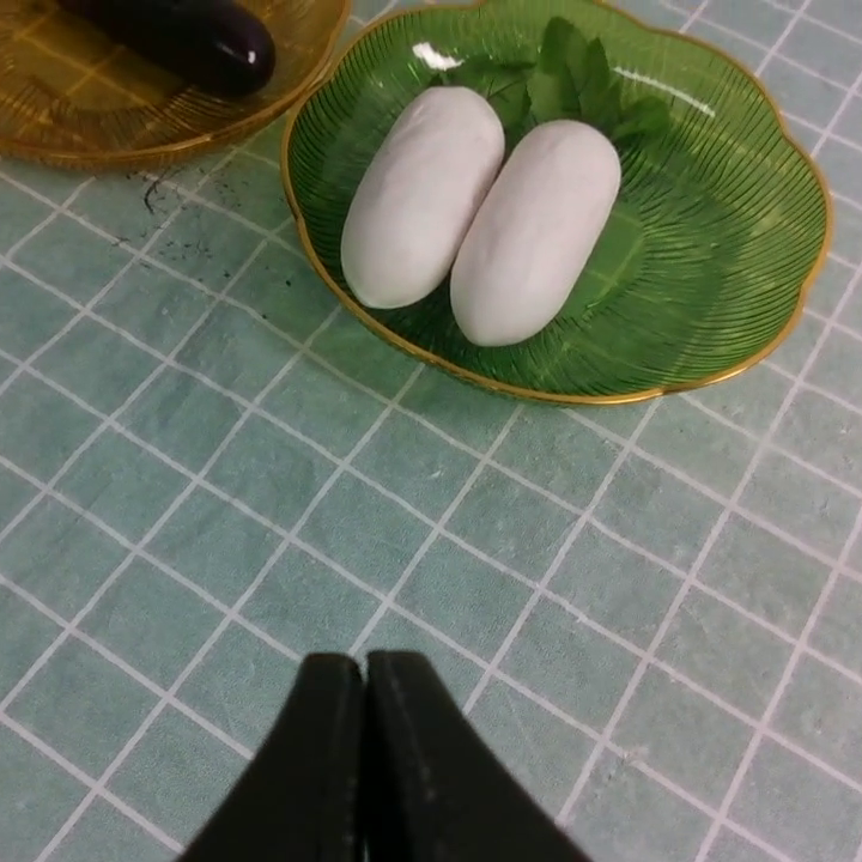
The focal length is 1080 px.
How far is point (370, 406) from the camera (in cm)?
49.7
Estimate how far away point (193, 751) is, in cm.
41.3
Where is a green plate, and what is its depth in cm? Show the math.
Position in the image: (680, 313)
Opposite edges: (304, 102), (804, 296)
Span in pixels = sqrt((804 - 304)^2 + (296 - 102)^2) = 536 px
Physical span: about 25.5 cm
Distance = focal length * physical span / span in pixels = 1080 * 25.5 / 536 = 51.4 cm
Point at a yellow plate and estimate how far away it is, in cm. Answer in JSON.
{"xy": [4, 70], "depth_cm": 58.4}
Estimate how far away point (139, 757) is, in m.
0.412
